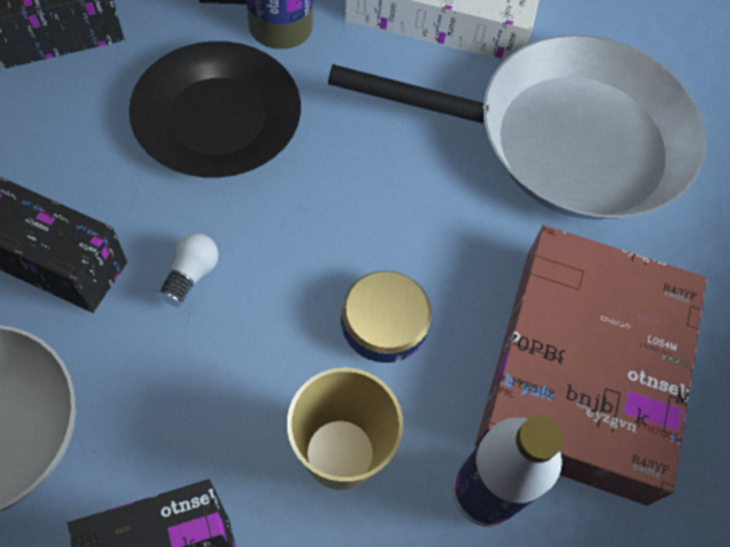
Identify whichever of the can at (385, 316) and the pan at (576, 124) lies farther from the camera.
A. the pan
B. the can
A
Depth order question: does the point at (38, 59) come after the point at (589, 385) going away from the camera?
A. No
B. Yes
B
Report the depth value at the bulb at (188, 268).
A. 0.507 meters
B. 0.760 meters
B
closest to cam between the point at (667, 340) and the point at (605, 96)?
A. the point at (605, 96)
B. the point at (667, 340)
B
Need depth of the point at (563, 355) from the camera.
A. 0.428 meters
B. 1.210 meters
C. 0.719 meters
C
